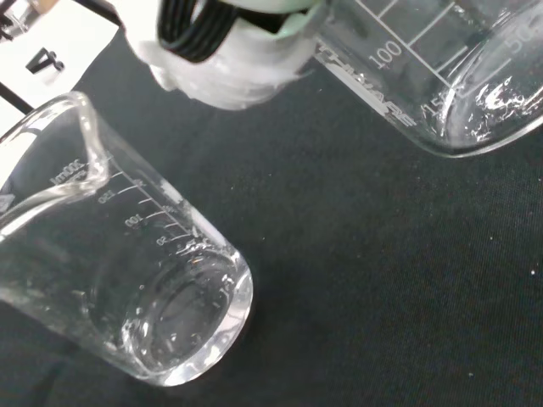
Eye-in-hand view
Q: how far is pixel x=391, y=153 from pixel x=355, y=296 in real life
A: Roughly 70 millimeters.
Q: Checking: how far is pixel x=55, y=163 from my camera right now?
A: Roughly 202 millimeters.
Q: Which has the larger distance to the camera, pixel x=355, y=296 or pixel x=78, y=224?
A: Pixel x=355, y=296.
